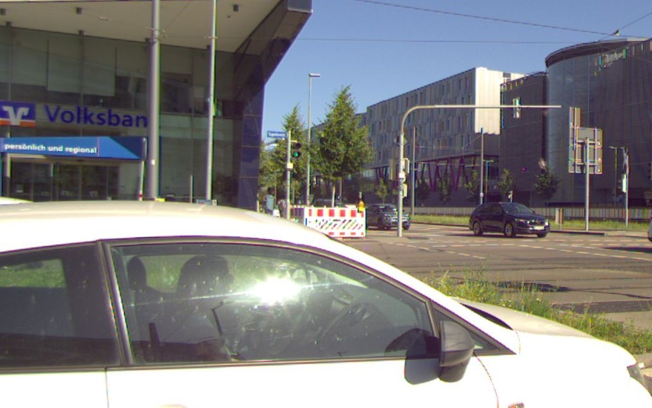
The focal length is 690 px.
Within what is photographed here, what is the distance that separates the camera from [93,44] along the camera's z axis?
3382 centimetres

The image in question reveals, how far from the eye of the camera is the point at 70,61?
110 feet

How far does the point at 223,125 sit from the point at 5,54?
368 inches

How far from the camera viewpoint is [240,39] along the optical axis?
109ft

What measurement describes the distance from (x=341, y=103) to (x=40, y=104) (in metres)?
13.6

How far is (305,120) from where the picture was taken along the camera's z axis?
41482 mm

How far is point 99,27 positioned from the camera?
107 feet

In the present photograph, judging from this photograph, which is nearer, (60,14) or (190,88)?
(60,14)

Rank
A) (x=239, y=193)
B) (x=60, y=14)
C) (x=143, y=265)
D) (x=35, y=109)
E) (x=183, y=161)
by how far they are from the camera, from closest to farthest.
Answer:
(x=143, y=265) → (x=60, y=14) → (x=35, y=109) → (x=239, y=193) → (x=183, y=161)

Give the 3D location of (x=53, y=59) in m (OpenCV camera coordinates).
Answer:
(-11.71, -6.16, 33.39)

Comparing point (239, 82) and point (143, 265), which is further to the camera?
point (239, 82)

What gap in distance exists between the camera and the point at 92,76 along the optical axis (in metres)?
33.8

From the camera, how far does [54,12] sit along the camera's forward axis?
1206 inches

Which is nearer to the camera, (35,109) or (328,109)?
(35,109)

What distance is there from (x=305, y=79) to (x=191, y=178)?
27.6ft

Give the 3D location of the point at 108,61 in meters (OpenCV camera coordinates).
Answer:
(-9.65, -6.33, 34.06)

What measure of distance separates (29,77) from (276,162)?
53.6ft

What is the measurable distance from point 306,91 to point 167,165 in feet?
28.5

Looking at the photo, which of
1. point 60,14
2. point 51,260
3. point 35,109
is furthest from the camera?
point 35,109

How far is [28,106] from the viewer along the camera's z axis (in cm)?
3280

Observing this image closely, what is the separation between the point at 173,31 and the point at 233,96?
298 inches

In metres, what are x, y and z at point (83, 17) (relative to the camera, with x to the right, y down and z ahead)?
(-9.77, -7.45, 30.99)

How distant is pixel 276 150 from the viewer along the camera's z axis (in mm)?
45821
